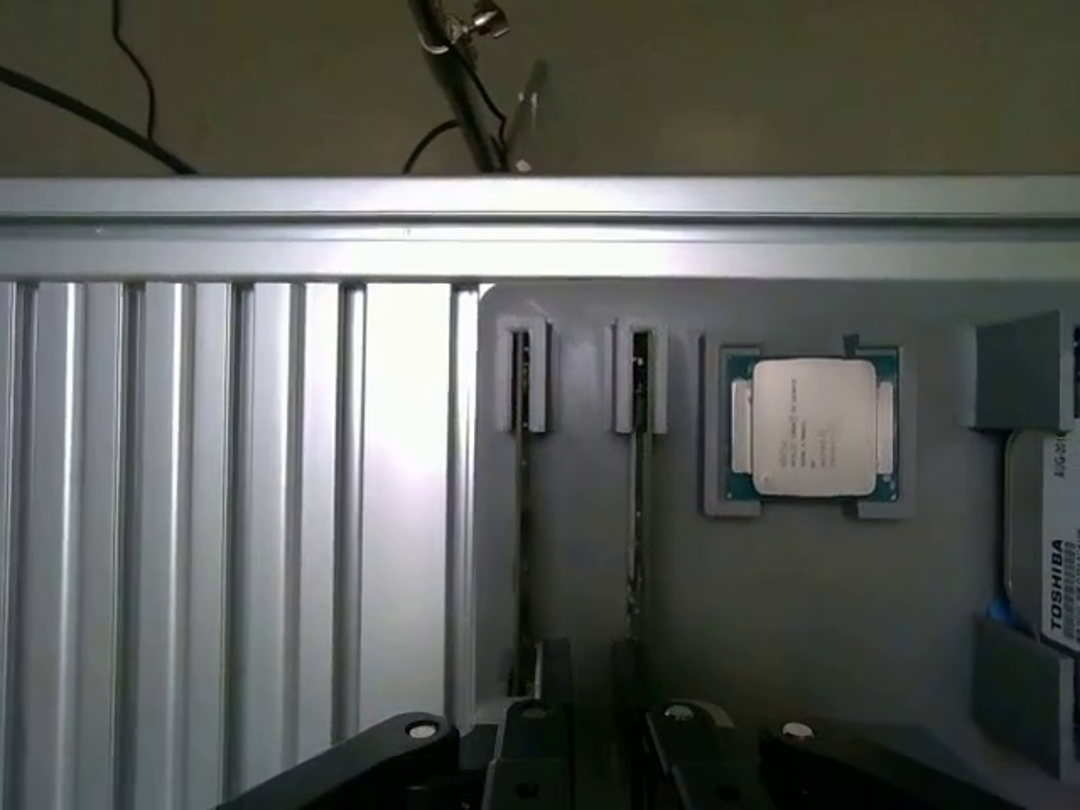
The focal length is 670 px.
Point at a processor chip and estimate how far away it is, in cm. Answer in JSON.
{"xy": [815, 442], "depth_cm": 20.2}
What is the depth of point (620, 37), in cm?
108.6
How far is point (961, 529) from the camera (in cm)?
21.2
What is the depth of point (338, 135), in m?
1.09
